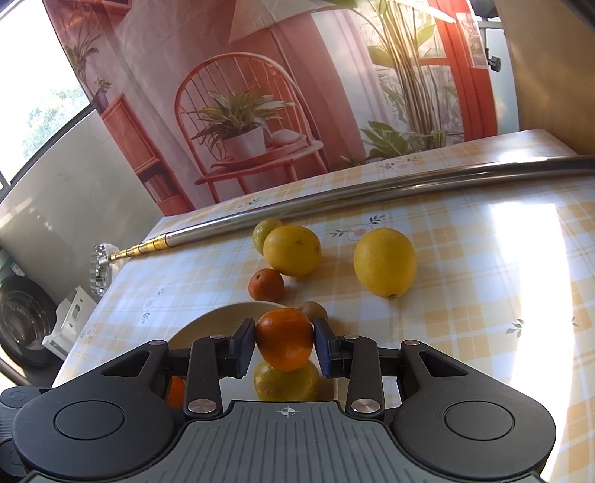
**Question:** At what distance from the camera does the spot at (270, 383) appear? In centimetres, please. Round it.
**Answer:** approximately 17 cm

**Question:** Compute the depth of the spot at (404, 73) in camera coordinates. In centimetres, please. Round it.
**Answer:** approximately 51 cm

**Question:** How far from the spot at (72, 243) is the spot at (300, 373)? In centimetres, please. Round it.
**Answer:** approximately 147 cm

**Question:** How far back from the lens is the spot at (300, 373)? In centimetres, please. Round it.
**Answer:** approximately 17 cm

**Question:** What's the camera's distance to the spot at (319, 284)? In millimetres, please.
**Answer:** approximately 281 mm

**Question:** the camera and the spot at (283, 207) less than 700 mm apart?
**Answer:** yep

